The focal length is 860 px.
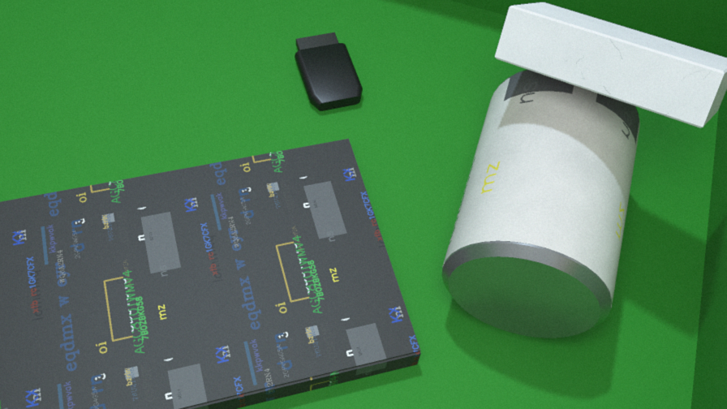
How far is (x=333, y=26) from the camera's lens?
50.1 cm

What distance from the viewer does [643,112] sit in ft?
1.589

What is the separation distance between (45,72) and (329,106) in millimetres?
156

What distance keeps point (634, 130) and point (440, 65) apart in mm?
130

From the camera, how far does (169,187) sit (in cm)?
41.6

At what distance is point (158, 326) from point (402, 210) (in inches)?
5.31

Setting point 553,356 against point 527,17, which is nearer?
point 527,17

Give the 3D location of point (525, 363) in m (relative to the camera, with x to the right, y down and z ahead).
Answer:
(0.075, 0.074, 0.396)

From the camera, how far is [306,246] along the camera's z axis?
1.326 feet

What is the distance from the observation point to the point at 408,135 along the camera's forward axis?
0.462m

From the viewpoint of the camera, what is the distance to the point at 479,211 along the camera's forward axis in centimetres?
36.7

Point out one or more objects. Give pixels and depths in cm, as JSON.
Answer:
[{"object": "plug", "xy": [327, 72], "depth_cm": 47.0}, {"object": "can", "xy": [544, 208], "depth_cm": 35.4}, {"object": "box", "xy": [615, 62], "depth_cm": 34.7}]

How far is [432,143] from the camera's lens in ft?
1.512

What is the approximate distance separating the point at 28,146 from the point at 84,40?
0.076m

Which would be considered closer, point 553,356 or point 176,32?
point 553,356

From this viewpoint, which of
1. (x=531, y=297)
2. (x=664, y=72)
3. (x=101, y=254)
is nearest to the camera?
(x=664, y=72)

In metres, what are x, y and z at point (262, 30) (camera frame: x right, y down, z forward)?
(-0.058, -0.101, 0.495)

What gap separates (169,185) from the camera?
1.366 ft
